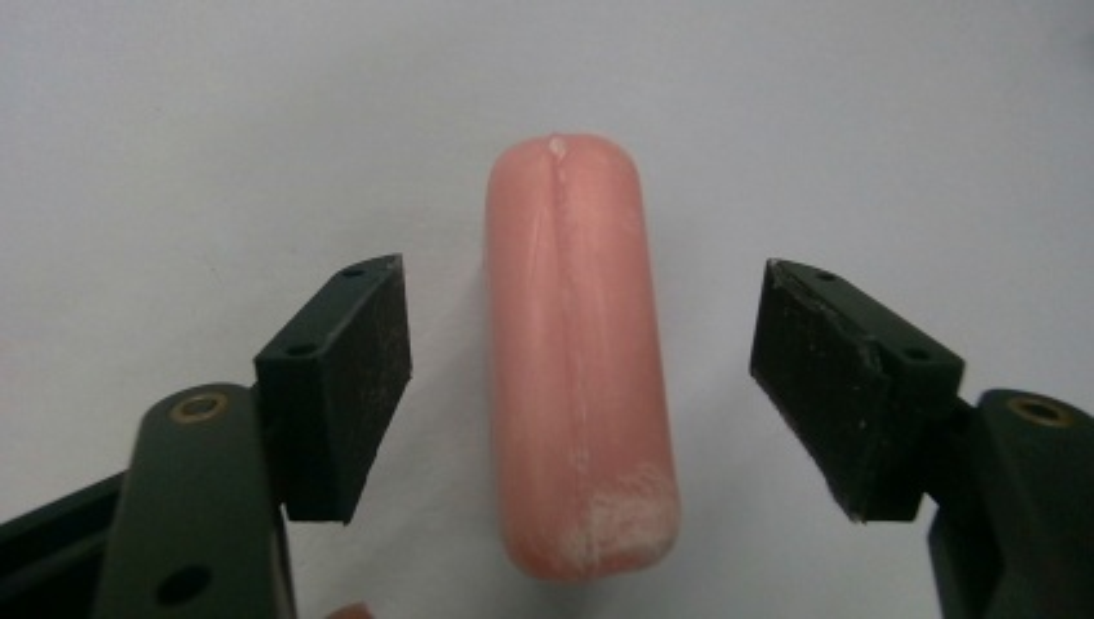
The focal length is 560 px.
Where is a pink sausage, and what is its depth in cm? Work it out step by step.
Location: (581, 444)
Opposite edges: (551, 136), (596, 575)
Size in the image = sqrt((596 - 551)^2 + (575 - 136)^2) = 441 px
Physical size: about 7.6 cm
Distance = focal length * physical size / size in the image = 560 * 7.6 / 441 = 9.7 cm
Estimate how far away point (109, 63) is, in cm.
15.6
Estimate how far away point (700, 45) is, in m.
0.176
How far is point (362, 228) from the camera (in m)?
0.151
